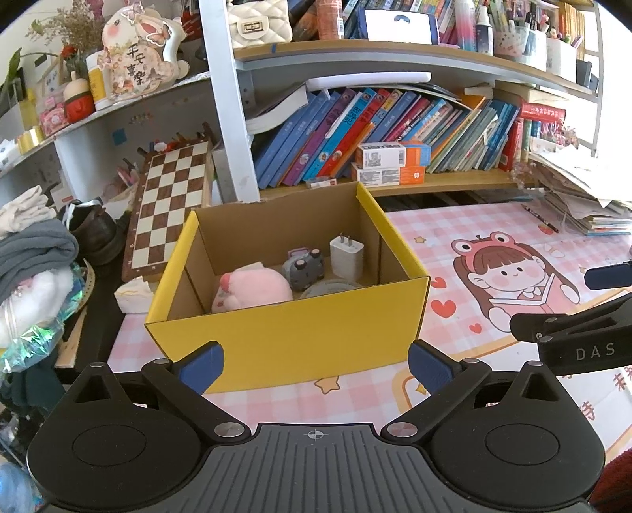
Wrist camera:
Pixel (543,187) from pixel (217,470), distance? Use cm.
Roughly 81.4 cm
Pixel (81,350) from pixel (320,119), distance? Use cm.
Roughly 57.0 cm
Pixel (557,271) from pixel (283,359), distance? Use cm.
Roughly 45.4 cm
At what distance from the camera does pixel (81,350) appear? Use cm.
Roughly 31.2 cm
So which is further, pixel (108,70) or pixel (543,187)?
Pixel (543,187)
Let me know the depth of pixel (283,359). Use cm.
Roughly 25.6 cm
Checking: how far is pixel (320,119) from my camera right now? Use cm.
Roughly 51.3 cm
